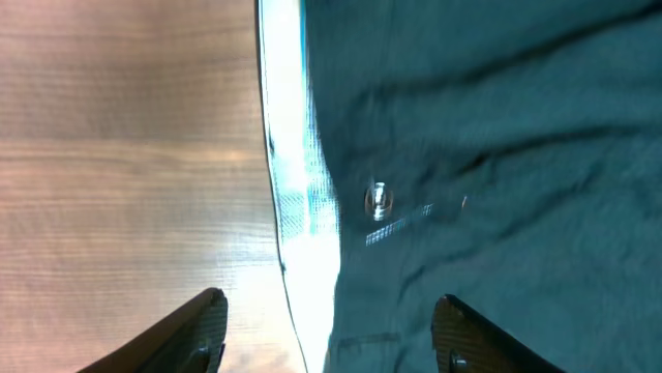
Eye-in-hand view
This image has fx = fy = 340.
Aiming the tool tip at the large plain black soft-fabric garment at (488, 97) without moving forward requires 3.3 inches to the right and 1.4 inches up.
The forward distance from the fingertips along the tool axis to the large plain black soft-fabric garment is 4.4 inches.
